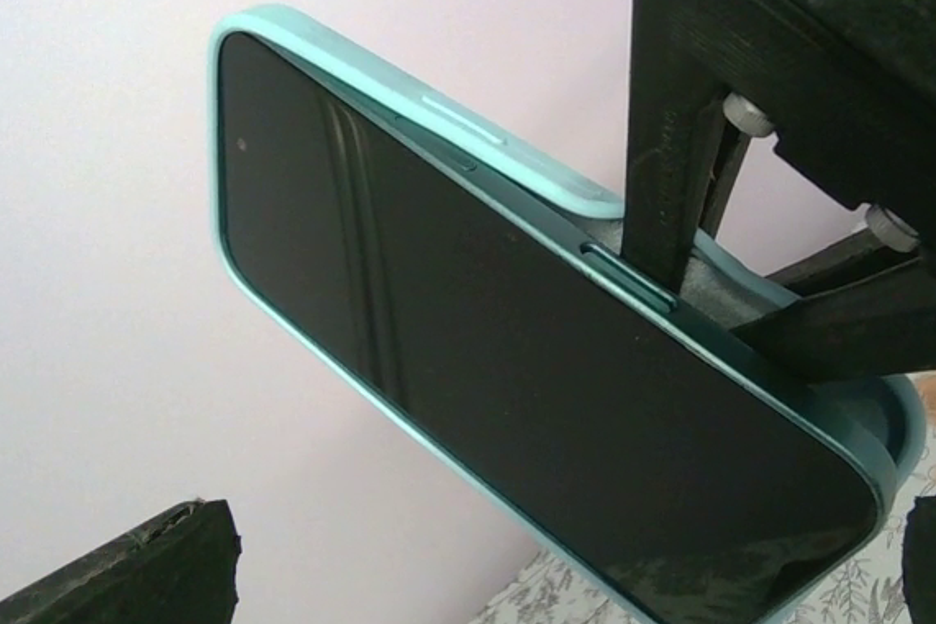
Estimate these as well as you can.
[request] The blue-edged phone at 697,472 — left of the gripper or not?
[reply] No
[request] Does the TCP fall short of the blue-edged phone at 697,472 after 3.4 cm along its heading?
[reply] No
